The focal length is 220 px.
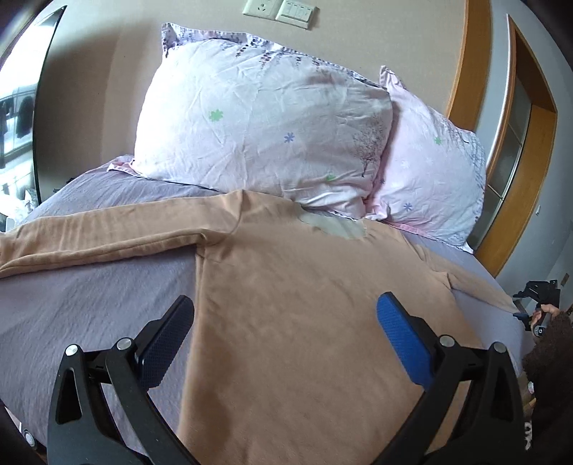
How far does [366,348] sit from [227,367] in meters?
0.140

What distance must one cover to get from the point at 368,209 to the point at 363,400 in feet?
1.475

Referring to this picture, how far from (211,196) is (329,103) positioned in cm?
28.5

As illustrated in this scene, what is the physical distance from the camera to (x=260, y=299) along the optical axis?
0.219m

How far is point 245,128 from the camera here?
0.349 meters

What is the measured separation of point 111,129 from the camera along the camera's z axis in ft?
1.451

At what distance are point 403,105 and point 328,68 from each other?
24.8 centimetres

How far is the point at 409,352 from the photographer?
0.070 m

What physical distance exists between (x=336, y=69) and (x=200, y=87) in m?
0.278

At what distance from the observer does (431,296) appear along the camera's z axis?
305 mm

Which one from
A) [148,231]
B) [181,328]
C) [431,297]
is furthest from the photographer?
[431,297]

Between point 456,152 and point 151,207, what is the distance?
71.8 cm

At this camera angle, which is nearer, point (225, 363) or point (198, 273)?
point (225, 363)

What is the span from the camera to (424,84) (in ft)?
1.483

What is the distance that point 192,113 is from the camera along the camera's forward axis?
12.95 inches

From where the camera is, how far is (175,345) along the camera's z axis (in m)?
0.082

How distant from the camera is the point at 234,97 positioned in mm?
332

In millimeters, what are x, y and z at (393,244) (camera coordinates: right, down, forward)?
(229, 23, 432)

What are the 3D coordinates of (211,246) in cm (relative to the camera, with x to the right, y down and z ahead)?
(-8.6, 1.5, 24.9)

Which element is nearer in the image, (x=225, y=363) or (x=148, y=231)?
(x=225, y=363)

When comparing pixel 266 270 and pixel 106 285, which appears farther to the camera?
pixel 266 270

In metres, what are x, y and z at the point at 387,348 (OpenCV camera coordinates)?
(0.112, 0.126, 0.200)

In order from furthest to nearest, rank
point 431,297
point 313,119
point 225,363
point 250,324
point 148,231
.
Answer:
1. point 313,119
2. point 431,297
3. point 148,231
4. point 250,324
5. point 225,363
